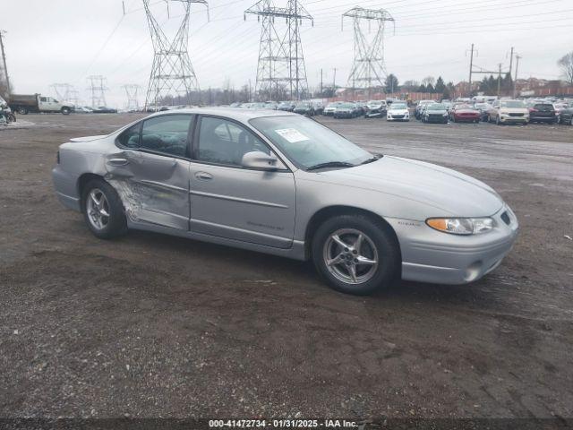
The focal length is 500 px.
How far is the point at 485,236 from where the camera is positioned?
12.6ft

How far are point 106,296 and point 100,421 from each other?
1629 millimetres

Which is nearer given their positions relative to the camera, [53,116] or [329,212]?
[329,212]

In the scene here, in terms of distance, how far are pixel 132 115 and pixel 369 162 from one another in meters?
55.2

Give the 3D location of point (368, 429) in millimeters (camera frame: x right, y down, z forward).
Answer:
(415, 1085, 2510)

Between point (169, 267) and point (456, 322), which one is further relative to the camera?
point (169, 267)

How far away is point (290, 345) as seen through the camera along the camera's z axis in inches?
130

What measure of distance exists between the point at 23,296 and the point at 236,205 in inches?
75.5

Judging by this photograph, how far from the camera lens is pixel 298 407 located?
267 cm

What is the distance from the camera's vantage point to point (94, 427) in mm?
2523

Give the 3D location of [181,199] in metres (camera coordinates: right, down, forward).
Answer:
(-1.04, -0.15, 4.89)

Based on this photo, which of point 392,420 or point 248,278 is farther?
point 248,278

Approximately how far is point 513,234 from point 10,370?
3.87m

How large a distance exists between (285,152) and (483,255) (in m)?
1.87

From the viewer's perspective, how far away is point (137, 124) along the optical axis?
17.7ft

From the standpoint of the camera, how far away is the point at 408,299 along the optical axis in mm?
4082

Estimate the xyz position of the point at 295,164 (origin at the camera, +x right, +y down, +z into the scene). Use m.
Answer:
(0.07, -0.45, 4.36)

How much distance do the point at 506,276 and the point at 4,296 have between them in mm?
4402

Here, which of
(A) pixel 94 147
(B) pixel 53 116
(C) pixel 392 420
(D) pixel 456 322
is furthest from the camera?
(B) pixel 53 116

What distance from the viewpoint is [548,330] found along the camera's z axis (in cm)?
357

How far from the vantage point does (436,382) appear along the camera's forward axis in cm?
290

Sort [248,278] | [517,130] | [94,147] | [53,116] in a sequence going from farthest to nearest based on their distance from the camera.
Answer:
[53,116] → [517,130] → [94,147] → [248,278]

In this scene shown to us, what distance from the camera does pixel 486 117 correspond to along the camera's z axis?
36312mm
